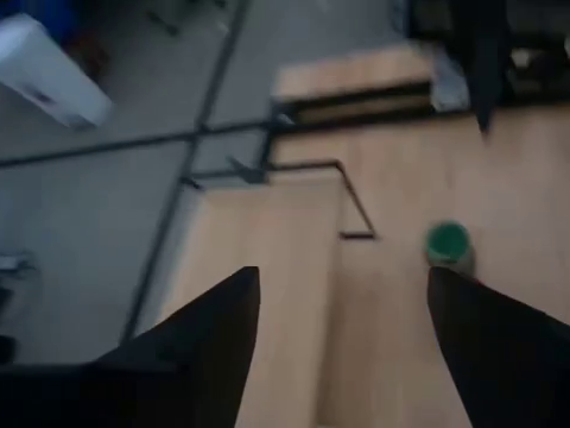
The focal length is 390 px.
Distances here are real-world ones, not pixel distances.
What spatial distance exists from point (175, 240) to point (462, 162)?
1475mm

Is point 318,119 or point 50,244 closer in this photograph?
point 318,119

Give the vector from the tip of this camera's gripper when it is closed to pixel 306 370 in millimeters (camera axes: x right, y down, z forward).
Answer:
(2, 119, 230)

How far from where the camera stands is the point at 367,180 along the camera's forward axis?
1.932ft

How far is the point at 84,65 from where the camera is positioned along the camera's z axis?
2.876 m

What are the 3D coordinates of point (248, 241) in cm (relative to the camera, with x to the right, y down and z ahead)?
(-4.0, 3.1, 43.5)

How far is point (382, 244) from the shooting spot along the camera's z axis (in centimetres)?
52.7

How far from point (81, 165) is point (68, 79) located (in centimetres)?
54.7

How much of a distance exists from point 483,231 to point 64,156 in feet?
8.955

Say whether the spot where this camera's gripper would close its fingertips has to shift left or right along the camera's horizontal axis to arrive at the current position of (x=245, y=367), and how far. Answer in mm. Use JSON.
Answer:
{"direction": "left", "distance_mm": 27}

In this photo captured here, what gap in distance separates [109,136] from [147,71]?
21.71 inches

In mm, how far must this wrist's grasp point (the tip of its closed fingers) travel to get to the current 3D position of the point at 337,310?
416

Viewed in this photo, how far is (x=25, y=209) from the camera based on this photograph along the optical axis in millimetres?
2453

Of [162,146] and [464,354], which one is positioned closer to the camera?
[464,354]

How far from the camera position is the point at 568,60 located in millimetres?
520

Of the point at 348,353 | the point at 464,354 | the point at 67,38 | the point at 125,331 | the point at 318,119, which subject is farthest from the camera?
the point at 67,38

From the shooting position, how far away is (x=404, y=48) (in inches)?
27.05

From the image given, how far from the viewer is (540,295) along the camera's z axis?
41.4 centimetres

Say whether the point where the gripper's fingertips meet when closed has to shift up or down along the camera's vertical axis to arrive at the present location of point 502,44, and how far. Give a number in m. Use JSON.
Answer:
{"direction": "up", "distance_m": 0.118}

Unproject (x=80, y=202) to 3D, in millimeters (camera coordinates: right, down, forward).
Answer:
(-1159, -63, 2251)

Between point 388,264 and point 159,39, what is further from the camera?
point 159,39

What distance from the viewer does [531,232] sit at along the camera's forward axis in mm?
451

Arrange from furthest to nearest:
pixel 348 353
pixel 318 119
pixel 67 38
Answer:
pixel 67 38
pixel 318 119
pixel 348 353

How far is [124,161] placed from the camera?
2281 mm

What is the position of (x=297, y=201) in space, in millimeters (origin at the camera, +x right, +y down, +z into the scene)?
(15, -14, 436)

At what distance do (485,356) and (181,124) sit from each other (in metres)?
2.313

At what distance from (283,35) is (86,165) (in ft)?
4.701
